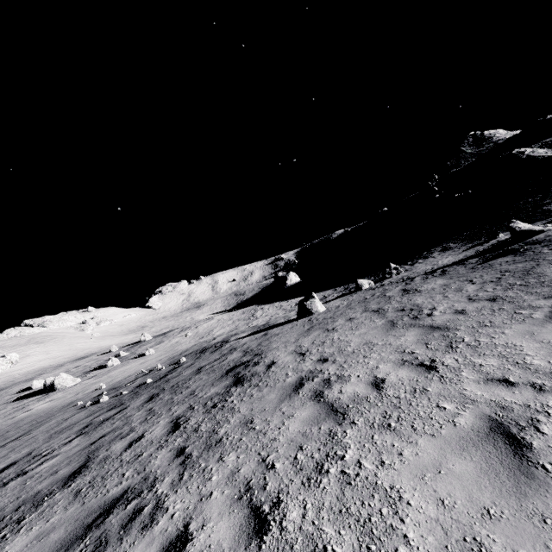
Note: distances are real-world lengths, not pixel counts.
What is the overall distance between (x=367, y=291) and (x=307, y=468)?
15643 mm

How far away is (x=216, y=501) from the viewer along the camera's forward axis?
3773mm

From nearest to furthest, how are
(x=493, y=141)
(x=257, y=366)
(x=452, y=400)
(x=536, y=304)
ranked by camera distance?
(x=452, y=400)
(x=536, y=304)
(x=257, y=366)
(x=493, y=141)

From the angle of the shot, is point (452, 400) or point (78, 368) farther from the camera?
point (78, 368)

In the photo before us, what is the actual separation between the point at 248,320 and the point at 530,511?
3014cm

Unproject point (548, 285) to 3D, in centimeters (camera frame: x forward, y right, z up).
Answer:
(749, 738, -25)

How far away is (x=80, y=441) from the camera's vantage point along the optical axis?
26.7ft

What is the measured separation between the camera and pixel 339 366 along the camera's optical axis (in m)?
7.02

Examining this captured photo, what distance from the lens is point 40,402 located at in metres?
19.2

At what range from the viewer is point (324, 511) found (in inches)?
122

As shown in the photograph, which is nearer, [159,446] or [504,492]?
[504,492]

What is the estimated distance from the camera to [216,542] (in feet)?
10.3

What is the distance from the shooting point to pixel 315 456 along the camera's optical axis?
401cm

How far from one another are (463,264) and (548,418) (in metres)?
12.7

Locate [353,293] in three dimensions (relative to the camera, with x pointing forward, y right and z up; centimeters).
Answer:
(2053, 574, -132)

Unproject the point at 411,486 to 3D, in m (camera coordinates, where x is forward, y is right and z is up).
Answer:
(3.07, 1.51, -2.33)

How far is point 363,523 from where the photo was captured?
9.27 ft

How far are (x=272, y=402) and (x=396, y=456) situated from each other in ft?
10.4

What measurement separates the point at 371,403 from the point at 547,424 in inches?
89.9

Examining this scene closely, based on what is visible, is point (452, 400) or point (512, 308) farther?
point (512, 308)

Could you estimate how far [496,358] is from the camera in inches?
200

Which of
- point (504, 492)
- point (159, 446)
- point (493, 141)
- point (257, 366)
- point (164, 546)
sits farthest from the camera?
point (493, 141)

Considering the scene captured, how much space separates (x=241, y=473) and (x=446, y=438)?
291 cm
